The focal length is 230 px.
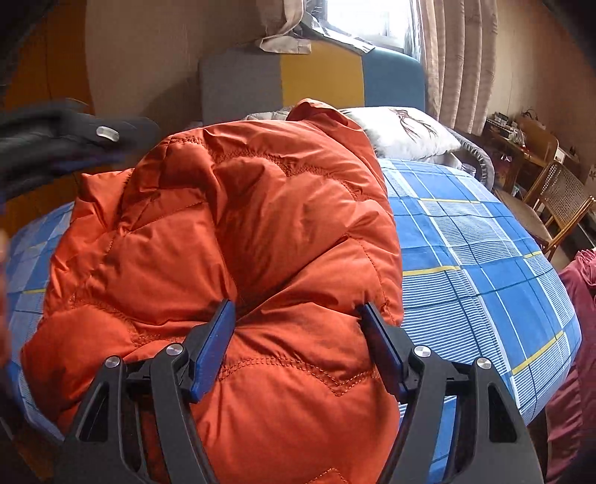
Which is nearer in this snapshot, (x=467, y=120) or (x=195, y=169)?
(x=195, y=169)

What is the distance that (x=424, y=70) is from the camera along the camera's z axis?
79.2 centimetres

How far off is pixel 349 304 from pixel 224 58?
1125 millimetres

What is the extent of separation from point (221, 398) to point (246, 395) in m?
0.012

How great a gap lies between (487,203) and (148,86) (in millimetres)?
1696

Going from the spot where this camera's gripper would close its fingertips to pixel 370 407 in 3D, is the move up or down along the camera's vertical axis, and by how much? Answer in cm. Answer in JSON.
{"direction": "down", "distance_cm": 3.4}

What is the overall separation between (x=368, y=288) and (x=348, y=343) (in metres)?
0.029

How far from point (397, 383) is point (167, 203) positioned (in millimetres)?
143

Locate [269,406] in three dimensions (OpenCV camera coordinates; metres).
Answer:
(-0.012, 0.067, 0.080)

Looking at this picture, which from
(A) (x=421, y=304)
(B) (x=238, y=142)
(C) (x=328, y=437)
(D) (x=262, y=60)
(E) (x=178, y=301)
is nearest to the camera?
(C) (x=328, y=437)

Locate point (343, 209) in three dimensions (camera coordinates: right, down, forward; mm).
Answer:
(25, -22, 127)

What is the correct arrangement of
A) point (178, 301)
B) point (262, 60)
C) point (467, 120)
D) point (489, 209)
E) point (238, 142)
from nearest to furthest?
1. point (178, 301)
2. point (238, 142)
3. point (489, 209)
4. point (262, 60)
5. point (467, 120)

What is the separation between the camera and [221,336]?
92mm

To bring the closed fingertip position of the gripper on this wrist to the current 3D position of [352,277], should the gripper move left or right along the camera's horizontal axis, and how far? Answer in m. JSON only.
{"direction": "right", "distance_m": 0.025}

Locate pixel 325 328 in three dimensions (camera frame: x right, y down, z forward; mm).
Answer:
(12, 36, 99)

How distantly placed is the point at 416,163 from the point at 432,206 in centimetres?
18.7

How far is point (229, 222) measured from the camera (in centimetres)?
12.1

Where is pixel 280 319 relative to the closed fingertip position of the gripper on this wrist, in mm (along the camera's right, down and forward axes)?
(-10, -4, -26)

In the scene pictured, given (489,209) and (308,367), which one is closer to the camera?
(308,367)

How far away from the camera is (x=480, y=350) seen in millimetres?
181

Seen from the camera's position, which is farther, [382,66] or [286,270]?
[382,66]

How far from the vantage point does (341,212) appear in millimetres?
125

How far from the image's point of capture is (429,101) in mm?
908

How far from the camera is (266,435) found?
71mm

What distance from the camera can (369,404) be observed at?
8.2 cm

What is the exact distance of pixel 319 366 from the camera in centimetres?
9.3

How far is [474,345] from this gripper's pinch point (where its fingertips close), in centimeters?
21.9
